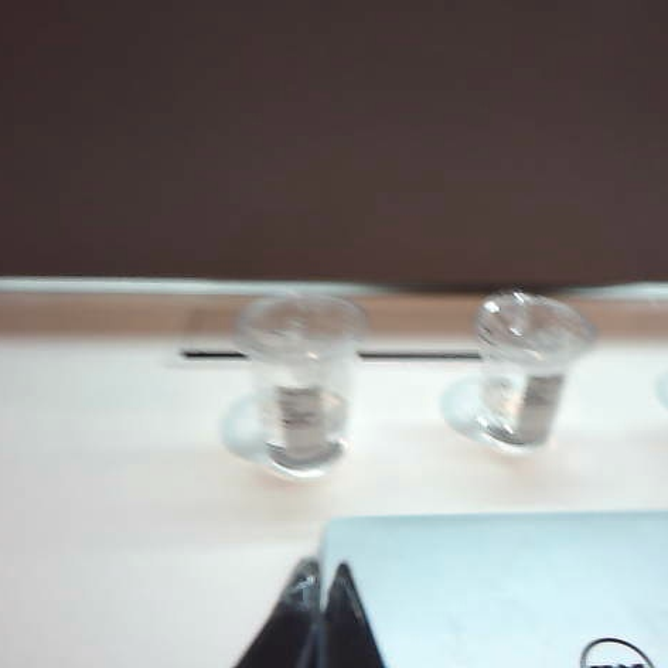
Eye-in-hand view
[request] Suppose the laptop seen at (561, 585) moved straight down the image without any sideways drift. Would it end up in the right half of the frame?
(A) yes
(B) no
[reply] A
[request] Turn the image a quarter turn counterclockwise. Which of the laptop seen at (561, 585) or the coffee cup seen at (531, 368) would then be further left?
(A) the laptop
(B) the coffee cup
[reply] B
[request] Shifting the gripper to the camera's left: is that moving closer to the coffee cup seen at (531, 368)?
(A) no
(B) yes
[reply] A
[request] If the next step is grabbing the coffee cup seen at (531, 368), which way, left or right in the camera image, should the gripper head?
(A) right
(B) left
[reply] A
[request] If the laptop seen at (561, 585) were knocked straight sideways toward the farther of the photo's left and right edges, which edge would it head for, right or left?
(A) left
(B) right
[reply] A
